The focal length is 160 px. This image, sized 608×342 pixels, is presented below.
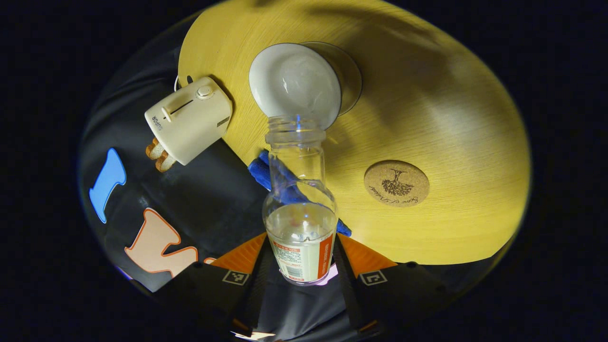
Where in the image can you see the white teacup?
(294, 80)

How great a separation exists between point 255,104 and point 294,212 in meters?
0.223

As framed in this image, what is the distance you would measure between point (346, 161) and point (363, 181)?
47 millimetres

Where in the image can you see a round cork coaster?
(396,183)

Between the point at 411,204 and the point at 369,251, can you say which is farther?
the point at 411,204

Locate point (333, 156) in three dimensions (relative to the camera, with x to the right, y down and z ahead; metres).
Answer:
(0.042, -0.027, 0.214)

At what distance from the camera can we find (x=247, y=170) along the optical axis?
49.1 cm

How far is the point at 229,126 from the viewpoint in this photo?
33.0cm

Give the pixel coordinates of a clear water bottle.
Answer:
(300, 190)

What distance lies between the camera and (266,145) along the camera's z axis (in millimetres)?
300

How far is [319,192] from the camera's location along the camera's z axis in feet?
0.328

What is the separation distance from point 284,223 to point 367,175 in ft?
0.486

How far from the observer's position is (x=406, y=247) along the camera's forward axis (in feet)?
0.946

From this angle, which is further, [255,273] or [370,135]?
[370,135]

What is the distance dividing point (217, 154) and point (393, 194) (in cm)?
48.4

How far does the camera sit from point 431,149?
117 mm

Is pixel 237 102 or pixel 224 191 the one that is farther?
pixel 224 191

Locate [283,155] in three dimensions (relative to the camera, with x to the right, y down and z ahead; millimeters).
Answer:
(-13, -12, 92)

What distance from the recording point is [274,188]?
10.1 centimetres

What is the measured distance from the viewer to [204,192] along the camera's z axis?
0.391 m
